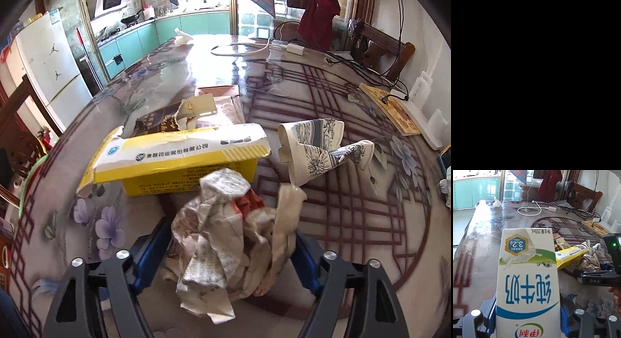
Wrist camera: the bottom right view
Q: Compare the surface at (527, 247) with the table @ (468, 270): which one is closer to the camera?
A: The surface at (527, 247).
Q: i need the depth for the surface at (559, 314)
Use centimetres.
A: 8.3 centimetres.
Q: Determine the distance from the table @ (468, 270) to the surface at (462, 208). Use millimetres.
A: 2661 millimetres.
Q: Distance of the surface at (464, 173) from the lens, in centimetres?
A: 189.9 centimetres.
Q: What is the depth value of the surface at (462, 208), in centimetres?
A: 215.0 centimetres.
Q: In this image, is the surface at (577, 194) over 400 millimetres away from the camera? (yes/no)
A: Yes.
